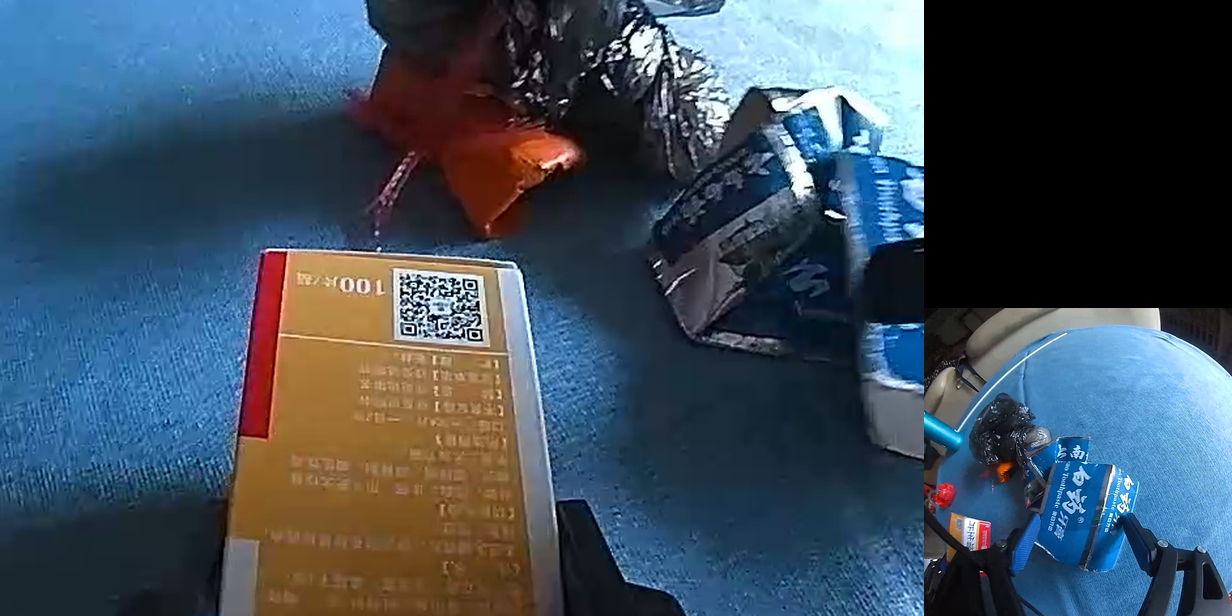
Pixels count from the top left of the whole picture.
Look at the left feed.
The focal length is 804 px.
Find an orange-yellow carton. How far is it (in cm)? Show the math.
Position in the image: (399, 492)
Endpoints: (226, 515), (555, 515)
Size in pixels = 555 - 226 = 329 px
True size ≈ 4.6 cm
Distance = focal length * true size / size in pixels = 804 * 4.6 / 329 = 11.2 cm
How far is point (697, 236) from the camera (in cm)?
20.4
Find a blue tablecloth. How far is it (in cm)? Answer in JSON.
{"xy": [78, 151], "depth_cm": 25.5}
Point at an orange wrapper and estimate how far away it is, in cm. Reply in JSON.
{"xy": [477, 151], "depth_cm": 21.9}
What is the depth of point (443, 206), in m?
0.237
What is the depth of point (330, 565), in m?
0.101
